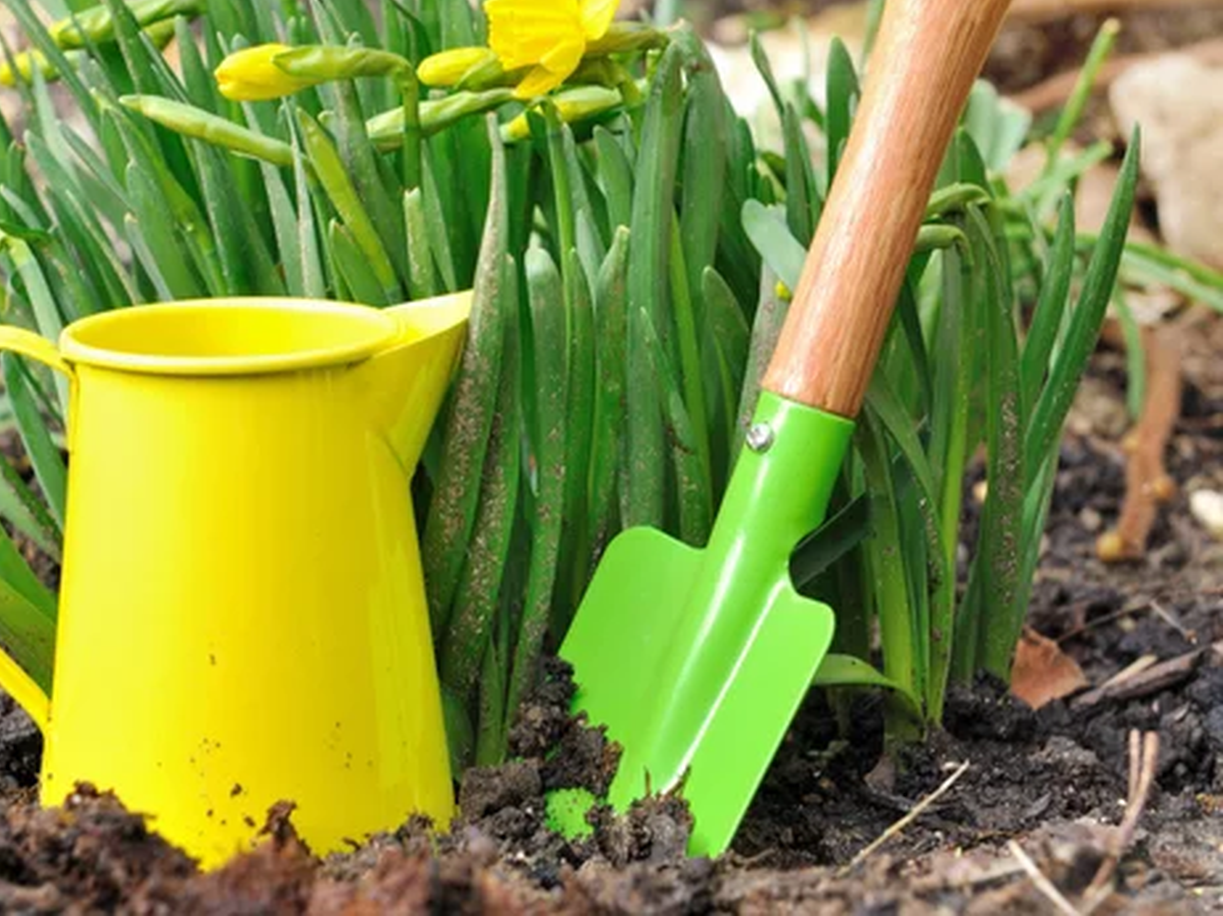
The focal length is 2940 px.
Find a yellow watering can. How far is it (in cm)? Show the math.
Pixel: (231, 565)
Opposite edges: (194, 305), (252, 840)
Apparent span = √((252 − 194)² + (840 − 305)²) = 538 px
Real span ≈ 13.0 cm
Distance = focal length × real span / apparent span = 2940 × 13.0 / 538 = 71.0 cm
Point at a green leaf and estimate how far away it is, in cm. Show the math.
Pixel: (467, 419)
Opposite edges: (435, 636), (498, 144)
Apparent span = √((498 − 435)² + (636 − 144)²) = 496 px
Real span ≈ 12.6 cm
Distance = focal length × real span / apparent span = 2940 × 12.6 / 496 = 74.7 cm
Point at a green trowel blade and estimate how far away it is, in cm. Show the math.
Pixel: (710, 634)
Opposite edges: (573, 829), (800, 406)
Apparent span = √((800 − 573)² + (829 − 406)²) = 480 px
Real span ≈ 12.1 cm
Distance = focal length × real span / apparent span = 2940 × 12.1 / 480 = 74.1 cm
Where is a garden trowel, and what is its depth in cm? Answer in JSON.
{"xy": [734, 596], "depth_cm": 74.1}
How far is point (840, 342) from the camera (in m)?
0.726
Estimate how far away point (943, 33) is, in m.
0.722
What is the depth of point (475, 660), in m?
0.772
